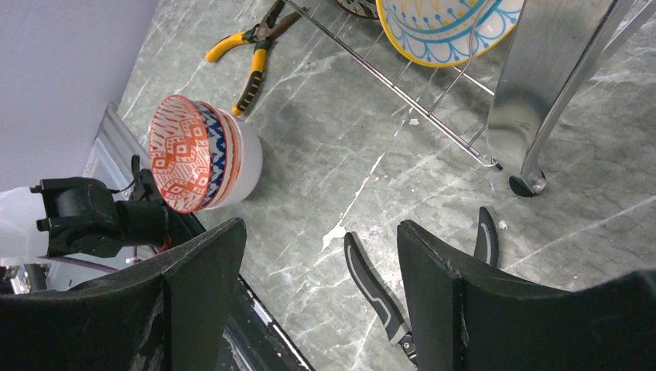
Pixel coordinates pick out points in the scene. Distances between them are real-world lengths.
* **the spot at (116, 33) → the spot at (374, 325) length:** 61 centimeters.
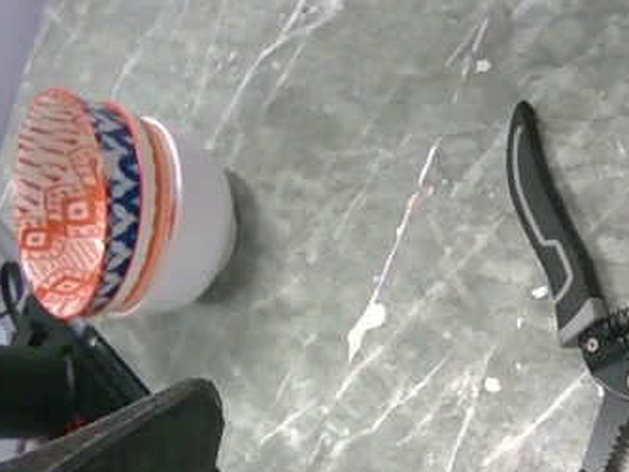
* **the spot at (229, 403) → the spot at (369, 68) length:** 20 centimeters.
